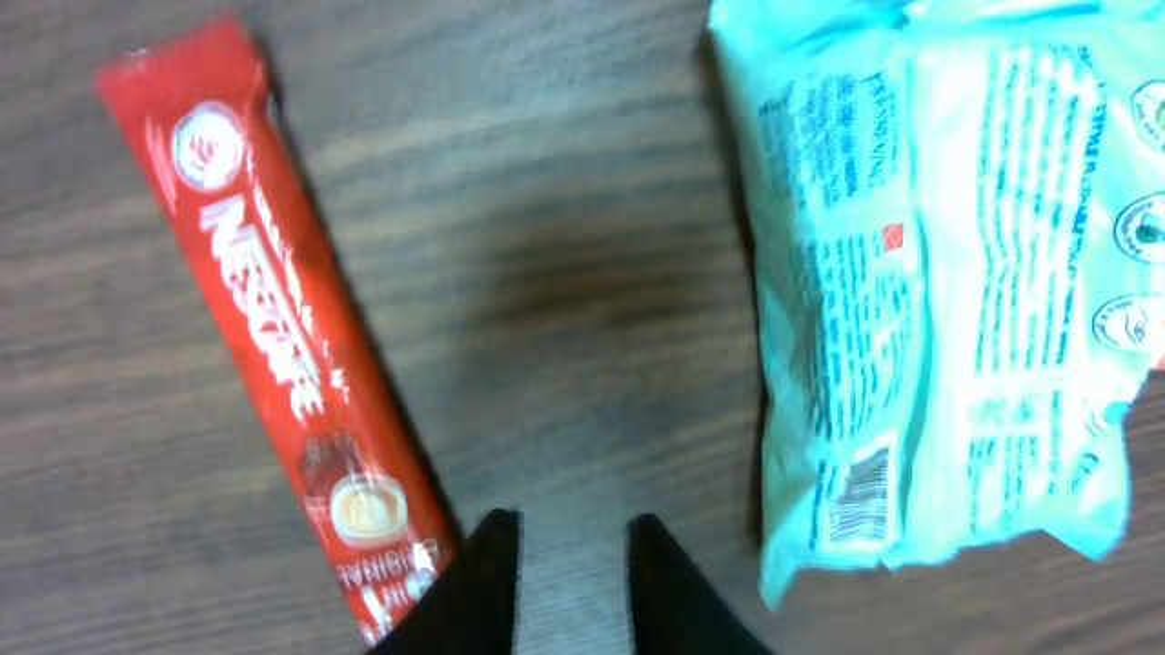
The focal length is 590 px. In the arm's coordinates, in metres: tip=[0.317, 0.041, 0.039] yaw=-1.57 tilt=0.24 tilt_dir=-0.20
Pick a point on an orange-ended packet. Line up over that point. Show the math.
Orange-ended packet: pixel (188, 90)
Where the gripper would land: (568, 431)
Offset right in the picture ~ -0.077 m
Offset up in the picture ~ 0.076 m
Picture right, in the arm's axes = (cos(yaw), sin(yaw)) = (cos(-1.57), sin(-1.57)) = (0.001, -1.000)
Picture up, in the arm's axes = (-sin(yaw), cos(yaw)) = (1.000, 0.001)
Move = offset right * picture right + offset up * picture up = -0.077 * (0.001, -1.000) + 0.076 * (1.000, 0.001) = (0.076, 0.077) m
Goal = tip + move = (0.317, 0.041) + (0.076, 0.077) = (0.393, 0.118) m
Distance to move = sqrt(0.076**2 + 0.077**2) = 0.108 m
Lined up to begin with (within 0.02 m)? 0.108 >= 0.02, so no
